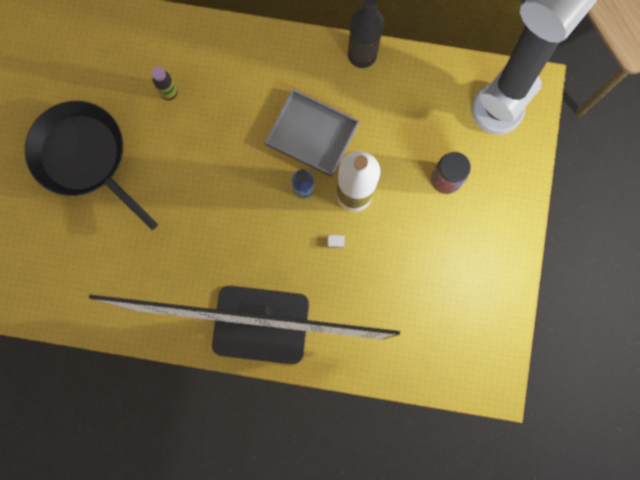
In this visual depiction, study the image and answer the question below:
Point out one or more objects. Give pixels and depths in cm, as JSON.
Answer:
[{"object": "bottle", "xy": [365, 35], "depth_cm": 174.8}, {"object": "jar", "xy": [450, 172], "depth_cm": 176.8}]

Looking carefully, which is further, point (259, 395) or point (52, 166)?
point (259, 395)

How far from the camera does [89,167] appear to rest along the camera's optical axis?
189.1cm

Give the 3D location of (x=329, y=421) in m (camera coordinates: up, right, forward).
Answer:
(-0.618, 0.032, 2.608)

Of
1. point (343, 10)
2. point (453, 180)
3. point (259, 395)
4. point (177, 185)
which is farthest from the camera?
point (259, 395)

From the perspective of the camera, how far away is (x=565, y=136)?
2765mm

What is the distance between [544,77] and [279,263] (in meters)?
0.82

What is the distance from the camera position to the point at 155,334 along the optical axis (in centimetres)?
183.4

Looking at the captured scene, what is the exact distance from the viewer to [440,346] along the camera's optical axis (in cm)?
183.2

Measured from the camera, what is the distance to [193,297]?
1848mm

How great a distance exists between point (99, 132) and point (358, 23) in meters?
0.69

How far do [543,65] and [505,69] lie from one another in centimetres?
11.3

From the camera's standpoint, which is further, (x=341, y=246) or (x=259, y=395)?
(x=259, y=395)

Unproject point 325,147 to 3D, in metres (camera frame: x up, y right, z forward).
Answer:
(0.230, 0.014, 1.903)

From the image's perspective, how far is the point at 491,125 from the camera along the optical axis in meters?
1.88

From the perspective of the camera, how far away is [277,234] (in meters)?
1.87

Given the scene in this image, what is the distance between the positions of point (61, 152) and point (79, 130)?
0.230 ft

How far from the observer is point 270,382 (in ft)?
8.62
